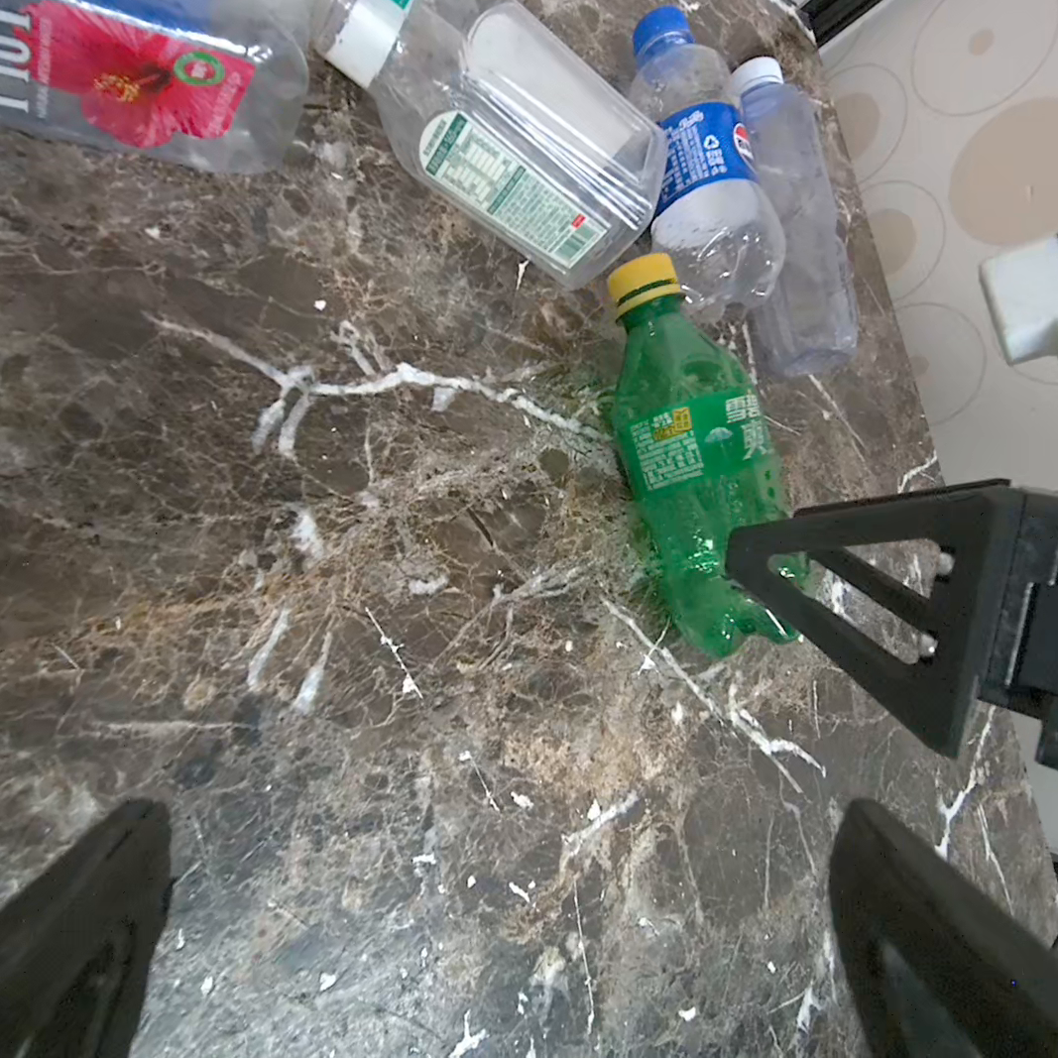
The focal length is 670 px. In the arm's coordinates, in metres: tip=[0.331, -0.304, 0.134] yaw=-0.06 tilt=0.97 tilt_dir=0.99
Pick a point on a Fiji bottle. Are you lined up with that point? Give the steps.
Fiji bottle: at (48, 23)
Spot straight below the gripper: (233, 782)
Gap right in the picture: about -0.077 m
Gap up in the picture: about 0.162 m
Picture right, in the arm's axes = (cos(yaw), sin(yaw)) = (cos(-0.06), sin(-0.06)) = (0.998, -0.060)
Picture up, in the arm's axes = (-sin(yaw), cos(yaw)) = (0.060, 0.998)
Move = gap right * picture right + gap up * picture up = -0.077 * (0.998, -0.060) + 0.162 * (0.060, 0.998) = (-0.067, 0.166) m
Goal = tip + move = (0.331, -0.304) + (-0.067, 0.166) = (0.264, -0.138) m
Length of the move = sqrt((-0.067)^2 + 0.166^2) = 0.179 m
Lined up (within 0.02 m)? 0.179 >= 0.02, so no
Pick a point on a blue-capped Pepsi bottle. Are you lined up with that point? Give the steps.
Blue-capped Pepsi bottle: at (702, 167)
Spot straight below the gripper: (233, 782)
Gap right in the picture: about 0.176 m
Gap up in the picture: about 0.250 m
Picture right, in the arm's axes = (cos(yaw), sin(yaw)) = (cos(-0.06), sin(-0.06)) = (0.998, -0.060)
Picture up, in the arm's axes = (-sin(yaw), cos(yaw)) = (0.060, 0.998)
Move = gap right * picture right + gap up * picture up = 0.176 * (0.998, -0.060) + 0.250 * (0.060, 0.998) = (0.191, 0.239) m
Goal = tip + move = (0.331, -0.304) + (0.191, 0.239) = (0.522, -0.065) m
Length of the move = sqrt(0.191^2 + 0.239^2) = 0.306 m
Lined up (within 0.02 m)? 0.306 >= 0.02, so no
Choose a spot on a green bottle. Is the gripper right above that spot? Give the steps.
Green bottle: at (692, 456)
Spot straight below the gripper: (233, 782)
Gap right in the picture: about 0.160 m
Gap up in the picture: about 0.110 m
Picture right, in the arm's axes = (cos(yaw), sin(yaw)) = (cos(-0.06), sin(-0.06)) = (0.998, -0.060)
Picture up, in the arm's axes = (-sin(yaw), cos(yaw)) = (0.060, 0.998)
Move = gap right * picture right + gap up * picture up = 0.160 * (0.998, -0.060) + 0.110 * (0.060, 0.998) = (0.166, 0.100) m
Goal = tip + move = (0.331, -0.304) + (0.166, 0.100) = (0.497, -0.204) m
Length of the move = sqrt(0.166^2 + 0.100^2) = 0.194 m
Lined up (within 0.02 m)? 0.194 >= 0.02, so no
